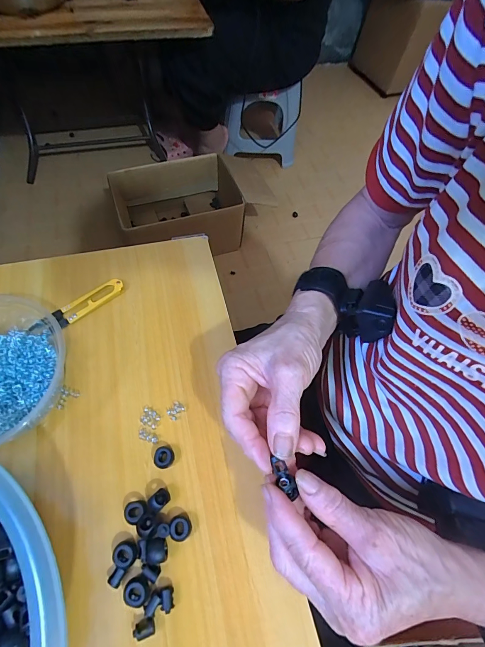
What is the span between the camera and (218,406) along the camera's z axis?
1.007 feet

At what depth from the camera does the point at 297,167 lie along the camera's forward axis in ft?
4.435

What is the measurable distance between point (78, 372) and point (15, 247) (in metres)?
0.900

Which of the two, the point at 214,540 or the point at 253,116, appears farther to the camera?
the point at 253,116

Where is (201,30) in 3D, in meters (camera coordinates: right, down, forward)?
(-0.103, -0.713, 0.792)

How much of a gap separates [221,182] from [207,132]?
0.694ft

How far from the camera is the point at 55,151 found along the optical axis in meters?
1.260

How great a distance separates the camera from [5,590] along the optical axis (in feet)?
0.619

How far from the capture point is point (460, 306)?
19.6 centimetres

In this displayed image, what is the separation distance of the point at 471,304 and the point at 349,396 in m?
0.173

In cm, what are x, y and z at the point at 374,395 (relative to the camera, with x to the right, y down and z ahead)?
(12.5, 6.9, 31.6)

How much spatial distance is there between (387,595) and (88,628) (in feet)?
0.669

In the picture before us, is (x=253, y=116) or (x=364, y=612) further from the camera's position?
(x=253, y=116)

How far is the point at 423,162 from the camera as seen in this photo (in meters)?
0.237

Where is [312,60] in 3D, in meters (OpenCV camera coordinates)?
(0.221, -0.840, 1.054)

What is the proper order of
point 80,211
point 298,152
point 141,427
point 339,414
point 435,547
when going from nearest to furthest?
1. point 435,547
2. point 141,427
3. point 339,414
4. point 80,211
5. point 298,152

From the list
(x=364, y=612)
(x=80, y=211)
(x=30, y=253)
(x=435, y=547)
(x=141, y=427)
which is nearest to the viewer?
(x=364, y=612)

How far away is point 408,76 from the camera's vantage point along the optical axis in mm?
1621

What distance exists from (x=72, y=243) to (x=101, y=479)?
98.7cm

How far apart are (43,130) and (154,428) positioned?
155.5 centimetres

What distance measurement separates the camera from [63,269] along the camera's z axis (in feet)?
1.209

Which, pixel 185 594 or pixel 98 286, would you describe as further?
pixel 98 286

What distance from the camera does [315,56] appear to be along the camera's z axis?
1047 mm
